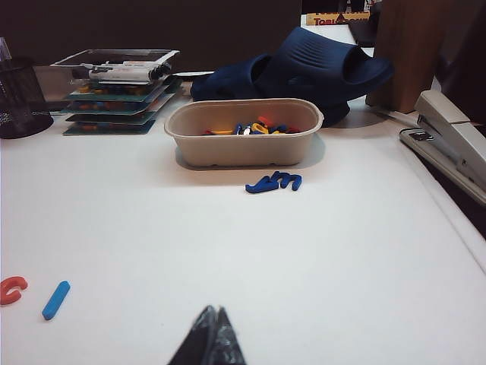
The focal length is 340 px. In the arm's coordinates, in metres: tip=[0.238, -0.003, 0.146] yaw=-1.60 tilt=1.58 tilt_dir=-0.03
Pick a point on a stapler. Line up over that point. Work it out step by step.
Stapler: at (446, 140)
Spot straight below the gripper: below the picture
Gap right in the picture ≈ 0.217 m
Gap up in the picture ≈ 0.295 m
Picture right, in the arm's axes = (cos(yaw), sin(yaw)) = (cos(-1.60), sin(-1.60)) = (-0.029, -1.000)
Picture up, in the arm's axes = (-sin(yaw), cos(yaw)) = (1.000, -0.029)
Move = gap right × picture right + gap up × picture up = 0.217 × (-0.029, -1.000) + 0.295 × (1.000, -0.029) = (0.289, -0.226) m
Goal = tip + move = (0.238, -0.003) + (0.289, -0.226) = (0.527, -0.229) m
Length of the move = √(0.289² + (-0.226)²) = 0.367 m
Lined up to begin with (within 0.02 m)? 0.367 ≥ 0.02, so no
